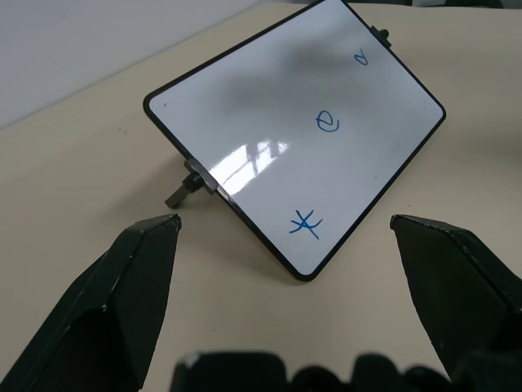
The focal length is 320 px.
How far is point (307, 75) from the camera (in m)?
0.300
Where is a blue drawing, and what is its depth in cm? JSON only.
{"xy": [323, 113], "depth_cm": 29.1}
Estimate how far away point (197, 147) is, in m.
0.234
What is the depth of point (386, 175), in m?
0.288
